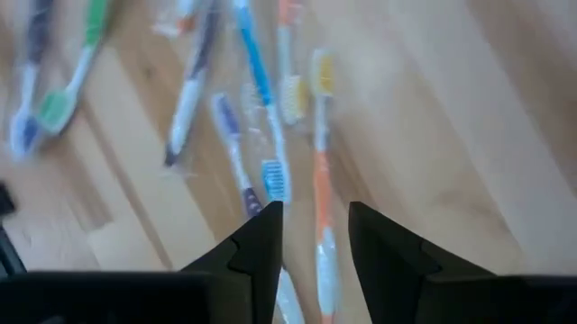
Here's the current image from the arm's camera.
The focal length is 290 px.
**Measure the sideways offset of the orange brush at pixel (320, 171) from the jaws.**
Right by 1.1 cm.

**Robot, how far forward along the gripper's pointing direction is the orange brush at pixel (320, 171) from your fingertips?**
8.6 cm.

